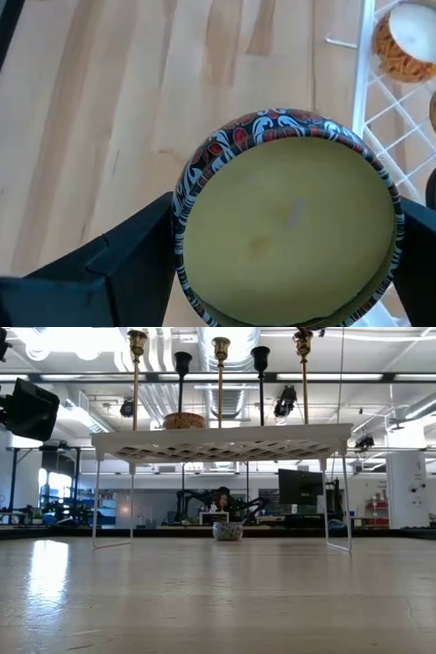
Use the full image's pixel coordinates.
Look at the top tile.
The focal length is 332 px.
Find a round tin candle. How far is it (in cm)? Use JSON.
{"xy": [286, 221], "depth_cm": 9.4}
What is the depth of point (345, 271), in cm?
9.7
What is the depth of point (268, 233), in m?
0.09
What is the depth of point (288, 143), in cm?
8.4
